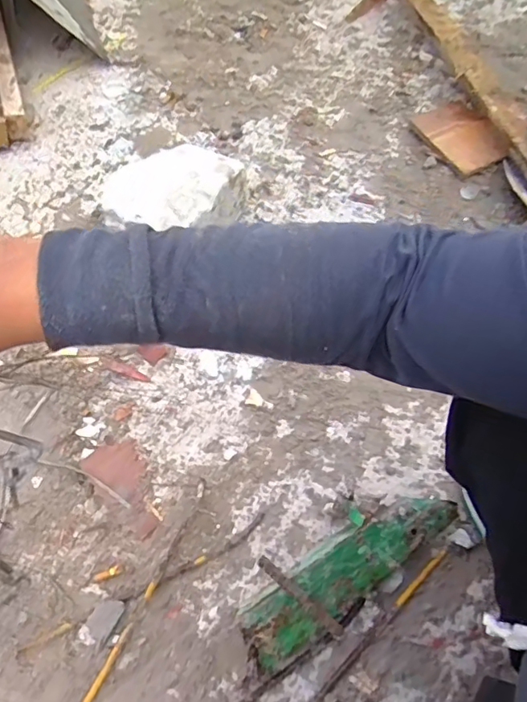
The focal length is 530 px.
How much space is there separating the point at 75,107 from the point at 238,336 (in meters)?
0.948

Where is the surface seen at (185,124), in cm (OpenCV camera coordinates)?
(-15.2, -44.0, 102.7)

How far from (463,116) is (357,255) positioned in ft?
2.810

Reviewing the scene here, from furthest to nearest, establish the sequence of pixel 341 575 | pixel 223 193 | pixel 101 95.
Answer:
pixel 101 95 > pixel 223 193 > pixel 341 575

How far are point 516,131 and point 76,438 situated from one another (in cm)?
95.0

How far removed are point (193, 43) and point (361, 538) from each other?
1041 mm

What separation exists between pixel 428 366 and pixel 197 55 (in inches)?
40.64

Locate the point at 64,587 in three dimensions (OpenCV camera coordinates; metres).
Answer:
(-0.247, 0.294, 0.657)

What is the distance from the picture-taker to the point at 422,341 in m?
0.308

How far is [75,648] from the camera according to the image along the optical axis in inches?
24.60

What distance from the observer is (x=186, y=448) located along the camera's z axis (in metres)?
0.734

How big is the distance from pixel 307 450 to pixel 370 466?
0.289ft

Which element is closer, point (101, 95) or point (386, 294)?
point (386, 294)

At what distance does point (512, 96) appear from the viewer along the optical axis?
1002 millimetres

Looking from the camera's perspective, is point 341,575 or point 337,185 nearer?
point 341,575

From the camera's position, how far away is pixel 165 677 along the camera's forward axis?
61.4 centimetres

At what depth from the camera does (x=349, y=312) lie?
12.33 inches

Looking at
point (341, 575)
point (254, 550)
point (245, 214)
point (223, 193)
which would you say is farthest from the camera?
point (245, 214)

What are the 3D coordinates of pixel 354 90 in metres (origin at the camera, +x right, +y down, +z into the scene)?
(0.182, -0.521, 1.056)

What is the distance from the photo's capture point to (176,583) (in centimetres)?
65.2

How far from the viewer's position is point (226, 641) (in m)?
0.623

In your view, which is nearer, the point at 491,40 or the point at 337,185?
the point at 337,185

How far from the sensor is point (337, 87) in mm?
1062
